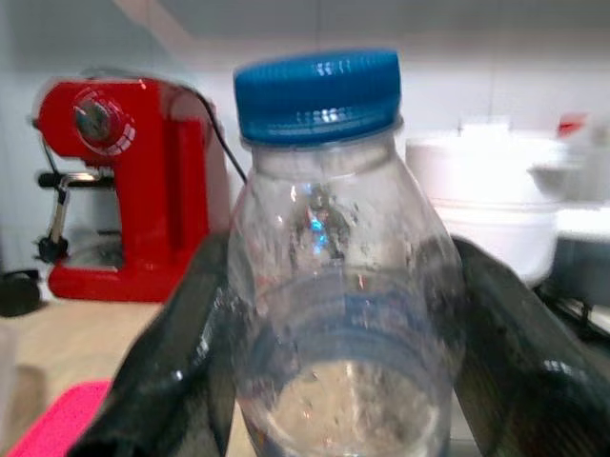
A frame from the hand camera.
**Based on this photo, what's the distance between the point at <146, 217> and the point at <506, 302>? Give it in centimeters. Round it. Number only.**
46

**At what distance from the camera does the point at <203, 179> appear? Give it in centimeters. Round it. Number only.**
50

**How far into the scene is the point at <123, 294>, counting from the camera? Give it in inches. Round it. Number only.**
19

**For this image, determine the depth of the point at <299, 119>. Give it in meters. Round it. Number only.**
0.06

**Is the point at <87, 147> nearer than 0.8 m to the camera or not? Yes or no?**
Yes

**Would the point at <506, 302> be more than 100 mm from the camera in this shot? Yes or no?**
No

